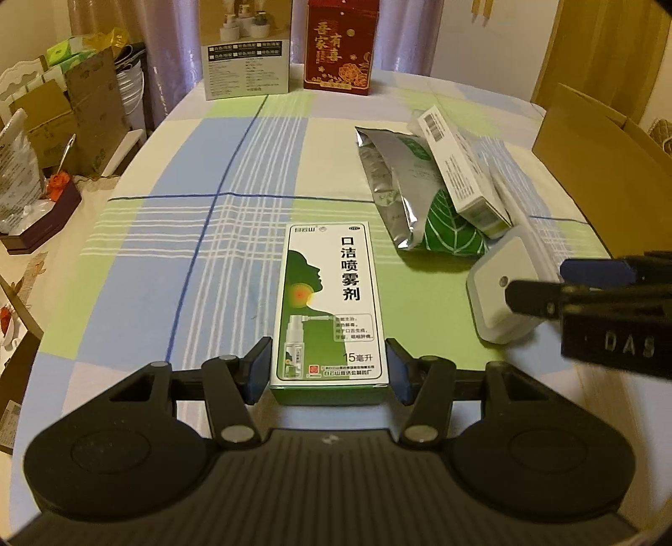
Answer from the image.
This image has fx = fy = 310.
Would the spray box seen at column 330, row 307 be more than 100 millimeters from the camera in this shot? Yes
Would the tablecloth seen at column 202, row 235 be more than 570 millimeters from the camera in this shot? No
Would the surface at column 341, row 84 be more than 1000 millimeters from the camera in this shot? No
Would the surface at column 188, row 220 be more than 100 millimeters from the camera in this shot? Yes
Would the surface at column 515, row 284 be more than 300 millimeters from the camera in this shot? No
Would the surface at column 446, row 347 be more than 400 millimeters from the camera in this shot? No
